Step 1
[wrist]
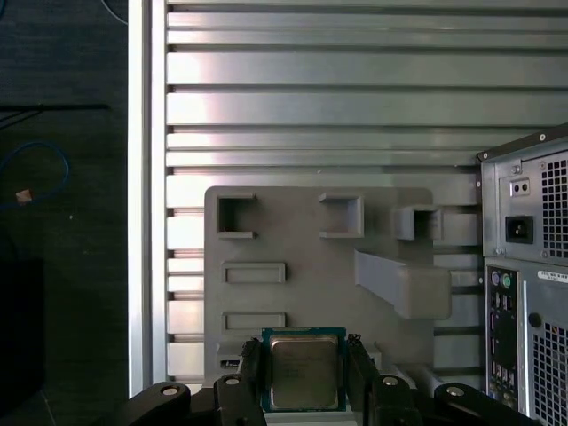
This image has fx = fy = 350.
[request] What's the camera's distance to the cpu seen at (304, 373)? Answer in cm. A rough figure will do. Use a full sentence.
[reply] Measured from the camera, the cpu seen at (304, 373) is 15 cm away.
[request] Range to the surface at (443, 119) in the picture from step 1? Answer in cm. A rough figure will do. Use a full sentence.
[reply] Measured from the camera, the surface at (443, 119) in the picture from step 1 is 34 cm away.
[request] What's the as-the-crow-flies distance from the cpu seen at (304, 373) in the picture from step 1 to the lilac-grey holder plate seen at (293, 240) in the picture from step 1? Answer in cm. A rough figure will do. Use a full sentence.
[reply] As the crow flies, the cpu seen at (304, 373) in the picture from step 1 to the lilac-grey holder plate seen at (293, 240) in the picture from step 1 is 19 cm.
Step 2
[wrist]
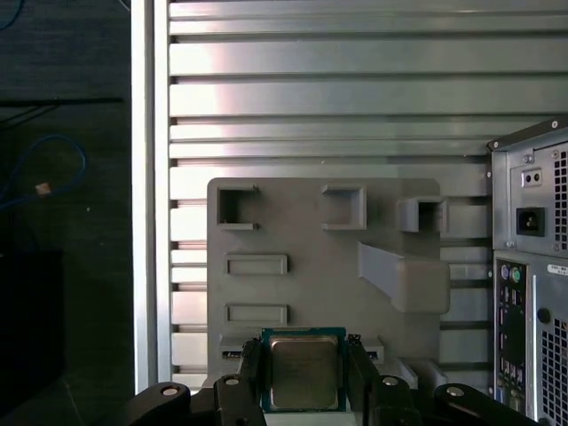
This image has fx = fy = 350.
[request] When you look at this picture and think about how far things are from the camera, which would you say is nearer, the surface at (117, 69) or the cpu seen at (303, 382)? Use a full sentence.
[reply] Between the surface at (117, 69) and the cpu seen at (303, 382), the one more in the foreground is the cpu seen at (303, 382).
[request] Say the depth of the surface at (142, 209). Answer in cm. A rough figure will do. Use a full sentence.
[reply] The distance from the camera to the surface at (142, 209) is 33 cm.
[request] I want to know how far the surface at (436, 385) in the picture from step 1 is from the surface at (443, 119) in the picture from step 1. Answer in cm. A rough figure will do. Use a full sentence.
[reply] The surface at (436, 385) in the picture from step 1 and the surface at (443, 119) in the picture from step 1 sit about 25 cm from each other.
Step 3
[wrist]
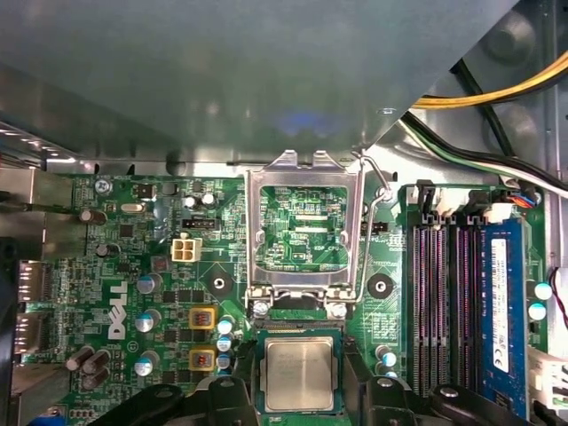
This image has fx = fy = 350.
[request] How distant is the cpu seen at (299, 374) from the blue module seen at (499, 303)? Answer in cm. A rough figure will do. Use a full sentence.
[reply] The blue module seen at (499, 303) and the cpu seen at (299, 374) are 9 cm apart.
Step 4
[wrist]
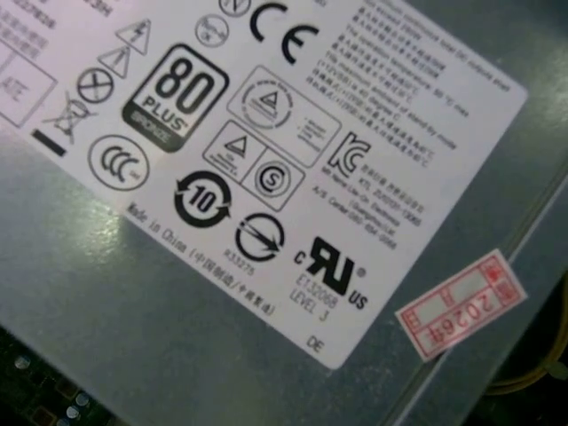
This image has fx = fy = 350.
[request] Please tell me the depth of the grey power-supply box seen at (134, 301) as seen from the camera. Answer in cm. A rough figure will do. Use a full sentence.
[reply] Seen from the camera, the grey power-supply box seen at (134, 301) lies at a depth of 4 cm.
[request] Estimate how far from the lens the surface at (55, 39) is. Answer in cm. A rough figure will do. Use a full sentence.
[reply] The z-distance from the camera to the surface at (55, 39) is 4 cm.
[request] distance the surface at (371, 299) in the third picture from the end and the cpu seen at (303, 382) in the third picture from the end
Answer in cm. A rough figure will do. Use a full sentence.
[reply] From the surface at (371, 299) in the third picture from the end to the cpu seen at (303, 382) in the third picture from the end it is 19 cm.
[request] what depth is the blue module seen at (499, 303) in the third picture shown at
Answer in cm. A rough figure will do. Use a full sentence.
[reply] As far as I can tell, the blue module seen at (499, 303) in the third picture shown is 15 cm from the camera.
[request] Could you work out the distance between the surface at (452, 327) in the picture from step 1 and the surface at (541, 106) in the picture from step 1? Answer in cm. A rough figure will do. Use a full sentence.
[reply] The real-world distance between the surface at (452, 327) in the picture from step 1 and the surface at (541, 106) in the picture from step 1 is approximately 24 cm.
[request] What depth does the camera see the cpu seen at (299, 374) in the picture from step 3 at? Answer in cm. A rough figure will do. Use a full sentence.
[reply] From the lens, the cpu seen at (299, 374) in the picture from step 3 is about 15 cm away.
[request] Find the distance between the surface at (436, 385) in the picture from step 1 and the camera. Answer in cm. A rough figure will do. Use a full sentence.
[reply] From the lens, the surface at (436, 385) in the picture from step 1 is about 30 cm away.
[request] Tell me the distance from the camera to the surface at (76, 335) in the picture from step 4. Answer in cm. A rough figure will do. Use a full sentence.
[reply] The z-distance from the camera to the surface at (76, 335) in the picture from step 4 is 4 cm.
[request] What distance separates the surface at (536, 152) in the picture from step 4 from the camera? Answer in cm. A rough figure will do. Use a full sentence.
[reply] As far as I can tell, the surface at (536, 152) in the picture from step 4 is 4 cm from the camera.
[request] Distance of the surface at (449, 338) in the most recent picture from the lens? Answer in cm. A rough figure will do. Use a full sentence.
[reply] The depth of the surface at (449, 338) in the most recent picture is 4 cm.
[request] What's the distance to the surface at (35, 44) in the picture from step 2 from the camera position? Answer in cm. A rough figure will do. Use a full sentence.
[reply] The estimated depth of the surface at (35, 44) in the picture from step 2 from the camera is 121 cm.
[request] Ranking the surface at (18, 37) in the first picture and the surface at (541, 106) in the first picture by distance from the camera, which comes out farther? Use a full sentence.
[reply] Seen from the camera, of the surface at (18, 37) in the first picture and the surface at (541, 106) in the first picture the further one is the surface at (18, 37) in the first picture.
